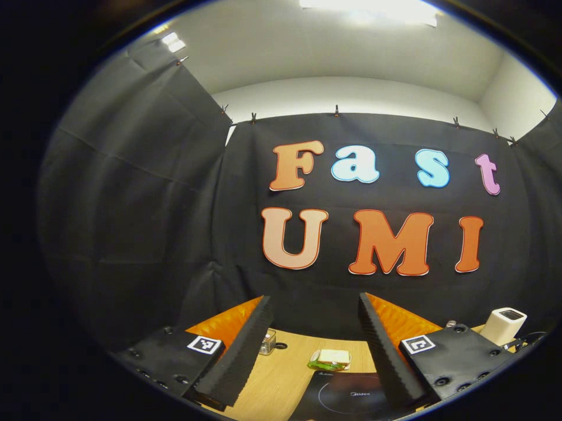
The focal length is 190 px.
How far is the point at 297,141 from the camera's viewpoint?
938mm

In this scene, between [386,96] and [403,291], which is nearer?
[403,291]

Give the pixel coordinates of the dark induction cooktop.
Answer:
[348, 397]

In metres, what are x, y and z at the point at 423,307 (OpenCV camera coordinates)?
(0.595, 0.495, 0.530)

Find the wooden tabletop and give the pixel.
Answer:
[277, 379]

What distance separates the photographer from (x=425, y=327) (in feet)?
0.200

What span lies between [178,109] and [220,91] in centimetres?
203.3

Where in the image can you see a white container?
(504, 325)

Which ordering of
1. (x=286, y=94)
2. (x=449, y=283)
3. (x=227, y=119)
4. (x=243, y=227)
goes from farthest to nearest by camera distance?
1. (x=286, y=94)
2. (x=227, y=119)
3. (x=243, y=227)
4. (x=449, y=283)

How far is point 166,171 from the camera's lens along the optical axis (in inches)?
26.79

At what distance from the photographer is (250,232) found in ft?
2.952

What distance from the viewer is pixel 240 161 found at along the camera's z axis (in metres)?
1.011

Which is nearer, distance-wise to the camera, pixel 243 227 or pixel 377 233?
pixel 377 233

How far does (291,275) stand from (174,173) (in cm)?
73.1

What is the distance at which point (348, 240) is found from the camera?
2.382ft

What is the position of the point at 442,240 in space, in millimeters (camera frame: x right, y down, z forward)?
(675, 149, 563)

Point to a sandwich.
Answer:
(331,358)

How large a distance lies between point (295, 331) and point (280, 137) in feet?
3.805

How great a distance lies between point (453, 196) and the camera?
0.572 m

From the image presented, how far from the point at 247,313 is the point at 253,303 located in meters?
0.016

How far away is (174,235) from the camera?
689mm
